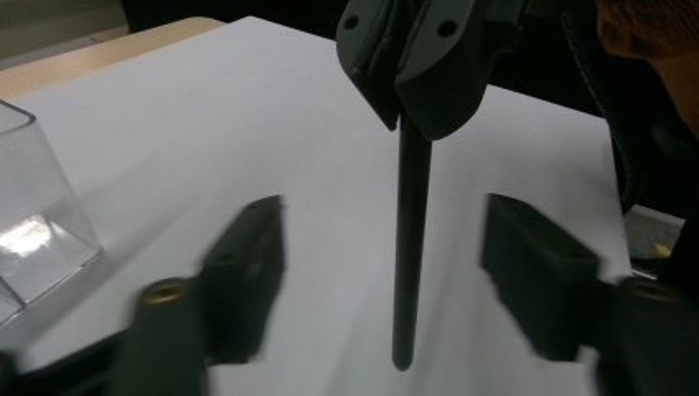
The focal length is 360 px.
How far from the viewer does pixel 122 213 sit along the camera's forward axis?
0.737ft

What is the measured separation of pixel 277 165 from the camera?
0.279 m

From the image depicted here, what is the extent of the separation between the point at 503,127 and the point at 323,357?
11.72 inches

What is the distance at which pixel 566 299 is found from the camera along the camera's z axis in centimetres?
6.5

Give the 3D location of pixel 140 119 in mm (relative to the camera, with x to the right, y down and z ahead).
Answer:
(-178, -67, 302)

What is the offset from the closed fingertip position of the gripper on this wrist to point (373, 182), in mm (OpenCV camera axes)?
(8, -20, 165)

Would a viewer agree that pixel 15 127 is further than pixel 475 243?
No

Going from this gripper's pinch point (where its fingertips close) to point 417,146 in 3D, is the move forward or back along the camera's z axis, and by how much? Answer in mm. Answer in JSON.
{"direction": "back", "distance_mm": 36}

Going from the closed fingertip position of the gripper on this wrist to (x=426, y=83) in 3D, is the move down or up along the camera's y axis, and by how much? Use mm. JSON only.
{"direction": "up", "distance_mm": 27}

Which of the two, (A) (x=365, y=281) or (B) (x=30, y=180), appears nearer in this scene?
(B) (x=30, y=180)

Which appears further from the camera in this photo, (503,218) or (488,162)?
(488,162)

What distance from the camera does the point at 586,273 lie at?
0.208 feet

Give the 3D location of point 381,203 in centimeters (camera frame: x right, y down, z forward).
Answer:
(2.3, 0.4, 26.2)

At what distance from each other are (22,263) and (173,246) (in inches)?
2.64

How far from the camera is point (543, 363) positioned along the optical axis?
0.186 m

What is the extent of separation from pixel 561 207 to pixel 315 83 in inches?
10.51

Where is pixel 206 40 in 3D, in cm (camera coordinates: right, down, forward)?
(-17.8, -19.6, 44.1)

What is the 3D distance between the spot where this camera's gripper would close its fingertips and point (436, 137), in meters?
0.045

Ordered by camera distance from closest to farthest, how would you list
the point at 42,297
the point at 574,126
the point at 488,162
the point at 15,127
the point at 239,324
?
the point at 239,324 → the point at 15,127 → the point at 42,297 → the point at 488,162 → the point at 574,126

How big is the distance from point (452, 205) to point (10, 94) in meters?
0.420

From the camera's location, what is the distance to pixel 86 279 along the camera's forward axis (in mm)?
189

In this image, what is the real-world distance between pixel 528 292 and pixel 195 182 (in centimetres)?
23.4

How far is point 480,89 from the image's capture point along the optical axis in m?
0.072

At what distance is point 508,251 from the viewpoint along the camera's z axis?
8.3 cm

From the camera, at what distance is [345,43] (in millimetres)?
67

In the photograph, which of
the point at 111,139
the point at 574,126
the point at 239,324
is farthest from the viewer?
the point at 574,126

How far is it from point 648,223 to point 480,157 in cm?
129.2
